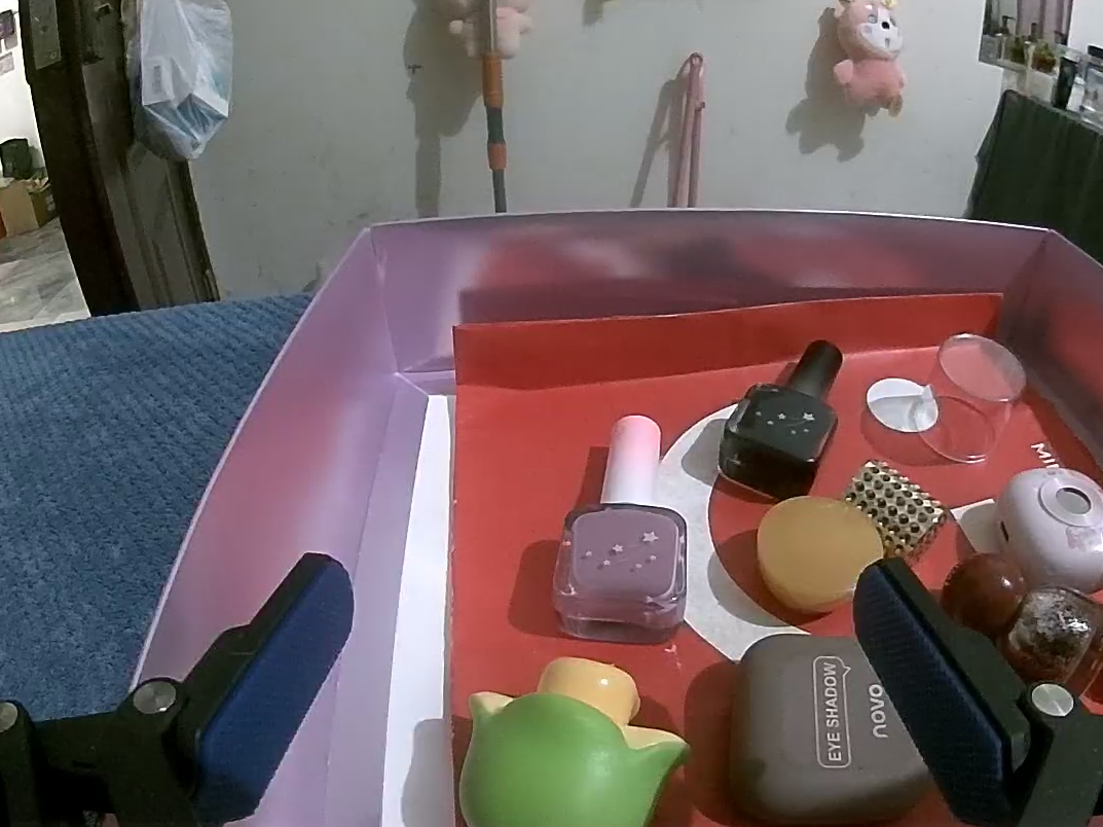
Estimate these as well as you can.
If the only one of the black nail polish bottle seen at (772, 444) and the green toy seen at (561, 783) left unmoved is the one nearest the lens, is the black nail polish bottle seen at (772, 444) left unmoved?
no
After mirroring the image horizontally, which of the two has the larger x coordinate, the black nail polish bottle seen at (772, 444) or the green toy?
the green toy
If the black nail polish bottle seen at (772, 444) rolls and bumps the green toy, does the green toy get pushed left or right as the camera sees it?
left
To drag a selection box from the center of the black nail polish bottle seen at (772, 444) to the center of the green toy in top-origin pixel coordinates, would the y displacement be negative or positive?
positive
Rejecting the object shown higher in the frame, which of the green toy or the black nail polish bottle seen at (772, 444) would be chosen?
the green toy
Suppose the green toy and the black nail polish bottle seen at (772, 444) were aligned directly in front of the lens, one behind the other. Which would be hidden, the green toy or the black nail polish bottle seen at (772, 444)?
the black nail polish bottle
